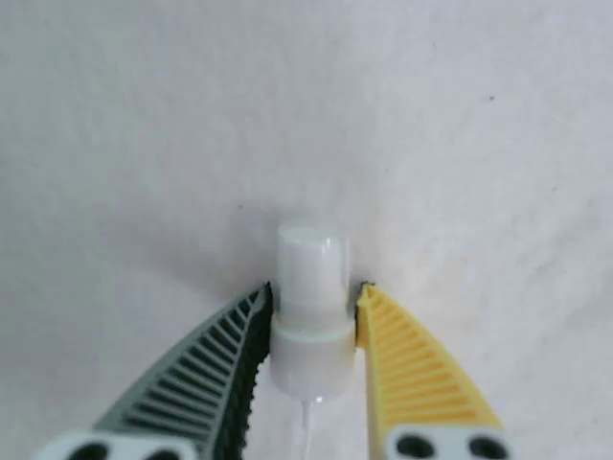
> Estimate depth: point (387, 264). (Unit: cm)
Point (387, 264) is at a depth of 14.0 centimeters.
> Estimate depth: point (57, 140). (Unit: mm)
From the lens, point (57, 140) is about 129 millimeters away.
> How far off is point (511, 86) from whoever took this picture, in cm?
From where the picture was taken, point (511, 86) is about 12.2 centimeters away.
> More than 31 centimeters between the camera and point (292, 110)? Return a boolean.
false
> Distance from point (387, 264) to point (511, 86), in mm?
The segment joining point (511, 86) and point (387, 264) has a length of 63 millimeters.
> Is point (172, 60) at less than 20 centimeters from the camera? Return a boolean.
true
